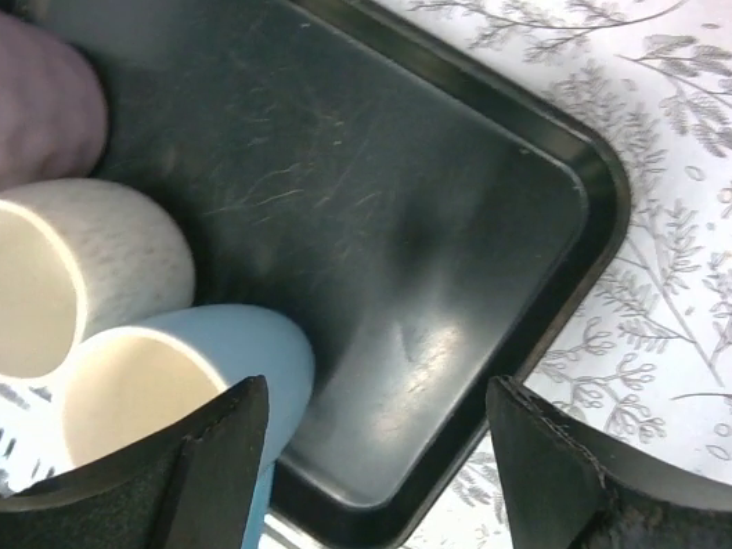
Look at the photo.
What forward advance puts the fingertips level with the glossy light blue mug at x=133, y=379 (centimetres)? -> 4.6 cm along the approach axis.
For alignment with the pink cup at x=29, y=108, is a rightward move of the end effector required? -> no
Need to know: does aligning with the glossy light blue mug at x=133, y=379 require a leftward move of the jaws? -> yes
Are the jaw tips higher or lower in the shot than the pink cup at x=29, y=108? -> The jaw tips are lower in the shot.
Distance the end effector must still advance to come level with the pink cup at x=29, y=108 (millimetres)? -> 139 mm in the pointing direction.
